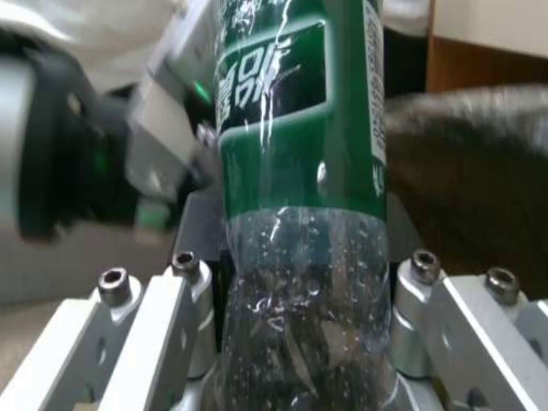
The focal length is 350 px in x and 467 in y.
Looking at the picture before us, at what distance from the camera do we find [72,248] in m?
0.633

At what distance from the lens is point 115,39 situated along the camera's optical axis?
1.611 feet

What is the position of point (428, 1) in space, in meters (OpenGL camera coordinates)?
(0.297, 0.296, -0.673)

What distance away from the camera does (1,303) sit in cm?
63.0

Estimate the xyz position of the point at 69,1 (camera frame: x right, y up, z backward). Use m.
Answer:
(-0.278, 0.208, -0.451)

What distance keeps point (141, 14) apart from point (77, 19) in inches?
3.40

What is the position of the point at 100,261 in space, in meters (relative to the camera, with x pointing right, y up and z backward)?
(-0.334, -0.081, -0.655)

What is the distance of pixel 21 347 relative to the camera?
1.895 ft

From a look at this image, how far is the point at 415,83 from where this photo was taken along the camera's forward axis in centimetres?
76.8

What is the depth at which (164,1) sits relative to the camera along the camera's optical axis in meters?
0.484

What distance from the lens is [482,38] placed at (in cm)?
57.4

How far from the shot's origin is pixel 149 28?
49.8cm

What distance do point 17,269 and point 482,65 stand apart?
966 mm

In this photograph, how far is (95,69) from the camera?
504 mm

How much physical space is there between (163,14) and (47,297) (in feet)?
1.547
